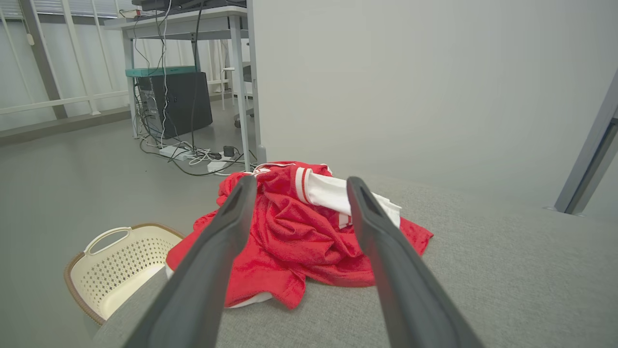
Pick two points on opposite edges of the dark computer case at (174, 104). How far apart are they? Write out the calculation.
True size: about 44.1 cm
Edges: (171, 74), (178, 135)
Size in the image = sqrt((178 - 171)^2 + (135 - 74)^2) = 61 px
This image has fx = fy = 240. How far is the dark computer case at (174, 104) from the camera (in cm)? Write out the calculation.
Depth = focal length * true size / size in the image = 240 * 44.1 / 61 = 173.5 cm
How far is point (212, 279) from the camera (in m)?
0.063
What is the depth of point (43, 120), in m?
1.901
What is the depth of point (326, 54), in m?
0.757
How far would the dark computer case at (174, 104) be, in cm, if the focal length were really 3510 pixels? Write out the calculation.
Depth = focal length * true size / size in the image = 3510 * 44.1 / 61 = 2537.6 cm
